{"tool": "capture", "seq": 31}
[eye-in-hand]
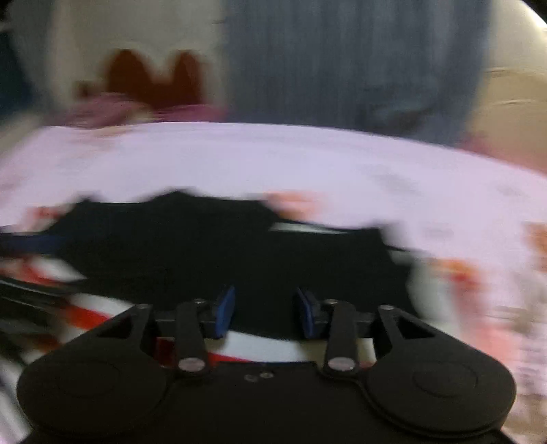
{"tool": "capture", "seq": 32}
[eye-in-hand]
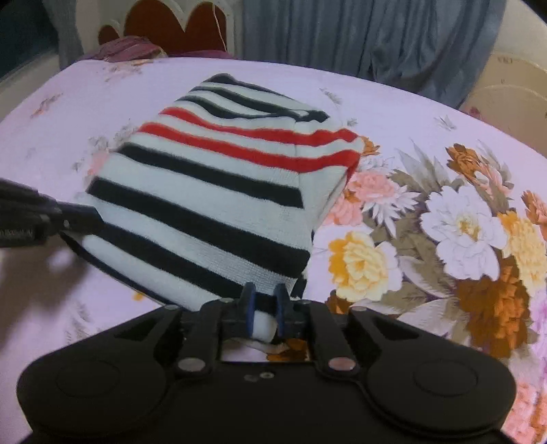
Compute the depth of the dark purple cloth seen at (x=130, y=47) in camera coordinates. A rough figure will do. 111 centimetres
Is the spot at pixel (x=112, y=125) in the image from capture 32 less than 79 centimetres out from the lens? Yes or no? yes
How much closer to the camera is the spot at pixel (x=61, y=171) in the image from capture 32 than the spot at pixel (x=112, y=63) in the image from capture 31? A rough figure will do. 109 centimetres
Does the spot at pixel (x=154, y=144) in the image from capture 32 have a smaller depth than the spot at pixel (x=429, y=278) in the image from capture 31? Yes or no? no
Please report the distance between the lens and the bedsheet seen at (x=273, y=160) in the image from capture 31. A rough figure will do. 32 centimetres
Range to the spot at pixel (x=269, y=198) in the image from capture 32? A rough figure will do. 19 centimetres
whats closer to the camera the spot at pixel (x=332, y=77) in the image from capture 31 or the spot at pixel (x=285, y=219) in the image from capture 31 the spot at pixel (x=285, y=219) in the image from capture 31
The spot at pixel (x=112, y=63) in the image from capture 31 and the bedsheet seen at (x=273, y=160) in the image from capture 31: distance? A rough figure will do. 199 centimetres
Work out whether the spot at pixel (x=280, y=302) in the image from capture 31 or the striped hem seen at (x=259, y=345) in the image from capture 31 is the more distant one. the spot at pixel (x=280, y=302) in the image from capture 31
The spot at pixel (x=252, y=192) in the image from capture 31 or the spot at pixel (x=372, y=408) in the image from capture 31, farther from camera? the spot at pixel (x=252, y=192) in the image from capture 31
